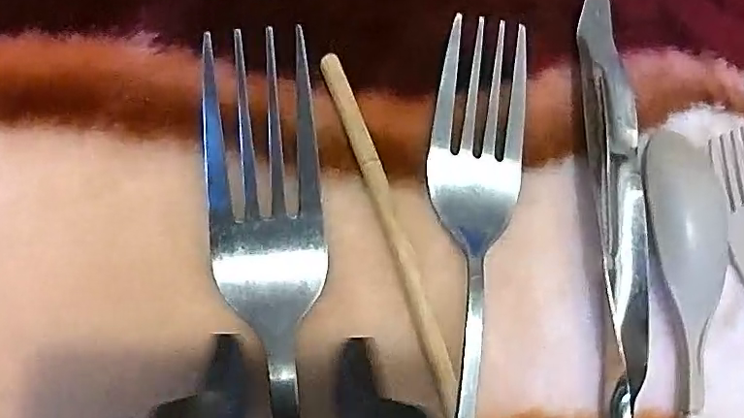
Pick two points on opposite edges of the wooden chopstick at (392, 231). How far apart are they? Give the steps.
Real span: about 8.9 cm
Endpoints: (329, 53), (455, 408)
Span in the image = sqrt((455 - 329)^2 + (408 - 53)^2) = 377 px
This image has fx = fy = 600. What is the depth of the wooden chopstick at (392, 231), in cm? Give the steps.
Depth = focal length * real span / span in the image = 600 * 8.9 / 377 = 14.2 cm
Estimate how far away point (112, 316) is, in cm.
12.3
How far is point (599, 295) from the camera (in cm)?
13.4
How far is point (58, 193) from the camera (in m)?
0.130
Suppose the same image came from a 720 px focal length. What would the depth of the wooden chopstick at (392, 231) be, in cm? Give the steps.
Depth = focal length * real span / span in the image = 720 * 8.9 / 377 = 17.0 cm
